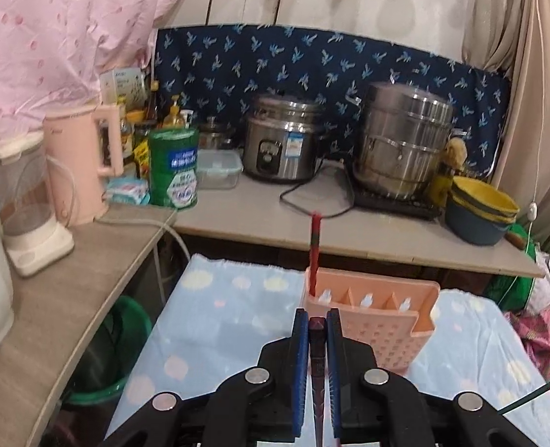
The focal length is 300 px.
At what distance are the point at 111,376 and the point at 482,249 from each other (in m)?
1.04

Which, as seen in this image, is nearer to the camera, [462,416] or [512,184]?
[462,416]

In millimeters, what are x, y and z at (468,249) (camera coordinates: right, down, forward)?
(538, 70, 720)

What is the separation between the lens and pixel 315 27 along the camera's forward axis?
3.368 feet

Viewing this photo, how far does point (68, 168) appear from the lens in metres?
0.51

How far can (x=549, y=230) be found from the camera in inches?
38.33

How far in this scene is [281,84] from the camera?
1.06 m

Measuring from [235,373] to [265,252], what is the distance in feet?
1.21

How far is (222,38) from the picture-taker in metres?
0.99

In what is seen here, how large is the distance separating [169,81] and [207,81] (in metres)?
0.16

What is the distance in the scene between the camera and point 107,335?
59.8cm

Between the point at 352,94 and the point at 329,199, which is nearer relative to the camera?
the point at 329,199

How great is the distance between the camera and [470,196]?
70.6cm

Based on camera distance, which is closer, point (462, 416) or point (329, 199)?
point (462, 416)

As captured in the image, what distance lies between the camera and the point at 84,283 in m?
0.43

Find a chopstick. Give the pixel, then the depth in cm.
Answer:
(317,362), 11.3 cm

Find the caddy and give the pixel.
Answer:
(381,317)

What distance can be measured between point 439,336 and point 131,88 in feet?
4.01

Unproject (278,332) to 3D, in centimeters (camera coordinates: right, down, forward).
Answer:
(0.3, 16.9, 45.2)
